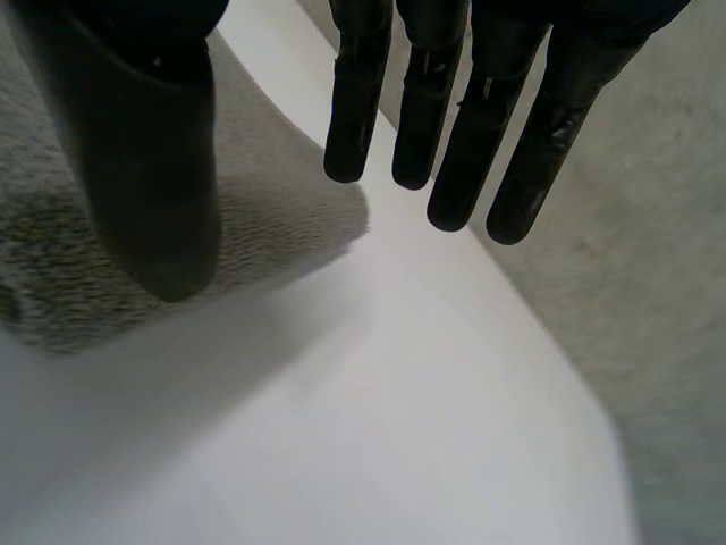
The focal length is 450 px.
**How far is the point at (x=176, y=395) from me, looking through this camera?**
Depth: 17.3 cm.

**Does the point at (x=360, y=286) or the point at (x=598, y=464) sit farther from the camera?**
Probably the point at (x=598, y=464).

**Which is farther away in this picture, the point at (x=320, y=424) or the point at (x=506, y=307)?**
The point at (x=506, y=307) is the farther one.

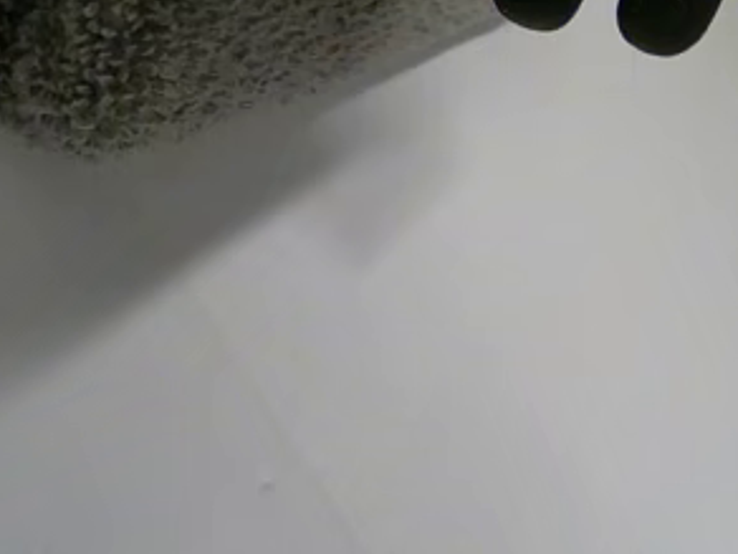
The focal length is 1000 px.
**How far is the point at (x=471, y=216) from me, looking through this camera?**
Depth: 24.5 cm.

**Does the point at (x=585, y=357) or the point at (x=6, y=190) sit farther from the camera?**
Probably the point at (x=585, y=357).

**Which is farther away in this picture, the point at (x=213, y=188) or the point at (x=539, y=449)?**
The point at (x=539, y=449) is the farther one.

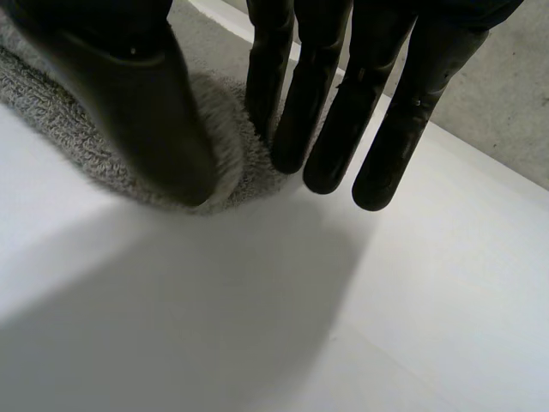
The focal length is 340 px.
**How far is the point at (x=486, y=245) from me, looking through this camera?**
Depth: 22.8 cm.

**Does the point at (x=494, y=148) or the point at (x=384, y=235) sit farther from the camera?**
Probably the point at (x=494, y=148).

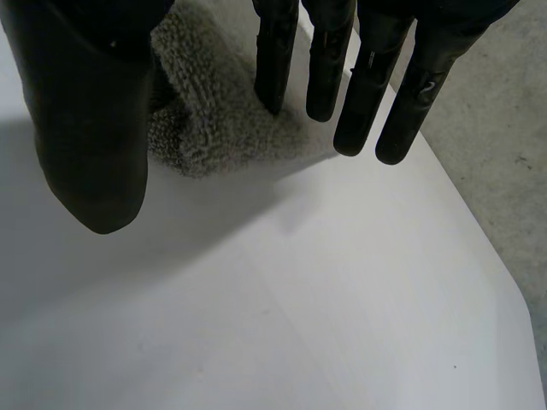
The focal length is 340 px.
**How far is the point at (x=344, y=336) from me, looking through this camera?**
Depth: 19.5 cm.

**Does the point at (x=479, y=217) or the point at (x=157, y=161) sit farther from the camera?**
Probably the point at (x=479, y=217).

